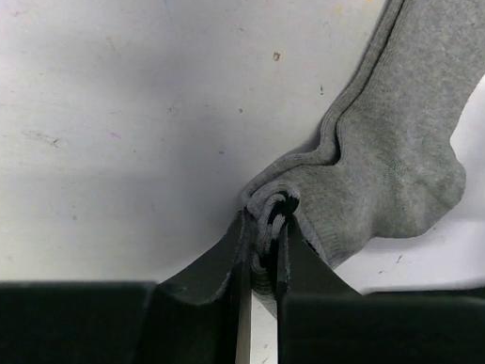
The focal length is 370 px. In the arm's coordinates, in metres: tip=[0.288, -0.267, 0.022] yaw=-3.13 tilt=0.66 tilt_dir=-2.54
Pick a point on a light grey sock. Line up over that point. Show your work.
Light grey sock: pixel (383, 174)
Spot straight below the gripper: (255, 205)
Gap right in the picture: about 0.066 m
Gap up in the picture: about 0.000 m
Picture right, in the arm's axes = (cos(yaw), sin(yaw)) = (cos(-3.13), sin(-3.13)) = (-1.000, -0.012)
Picture up, in the arm's axes = (-sin(yaw), cos(yaw)) = (0.012, -1.000)
Move = gap right * picture right + gap up * picture up = 0.066 * (-1.000, -0.012) + 0.000 * (0.012, -1.000) = (-0.066, -0.001) m
Goal = tip + move = (0.288, -0.267) + (-0.066, -0.001) = (0.222, -0.268) m
Distance to move = sqrt((-0.066)^2 + (-0.001)^2) = 0.066 m
Lined up before moving (within 0.02 m)? 0.066 >= 0.02, so no
